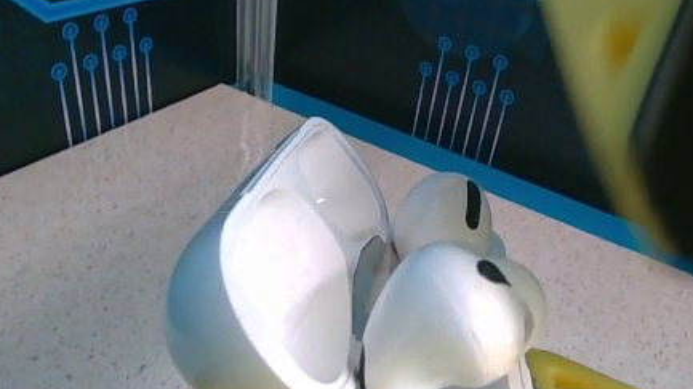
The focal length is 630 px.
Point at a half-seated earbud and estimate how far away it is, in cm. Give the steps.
Pixel: (456, 317)
Endpoints: (377, 299), (490, 383)
Apparent size = √((490 − 377)² + (383 − 299)²) = 141 px
True size ≈ 1.4 cm
Depth = focal length × true size / apparent size = 630 × 1.4 / 141 = 6.3 cm
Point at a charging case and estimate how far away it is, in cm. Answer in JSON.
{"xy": [279, 280], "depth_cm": 6.4}
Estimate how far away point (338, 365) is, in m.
0.062
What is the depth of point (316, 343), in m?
0.062
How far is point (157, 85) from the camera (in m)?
0.760
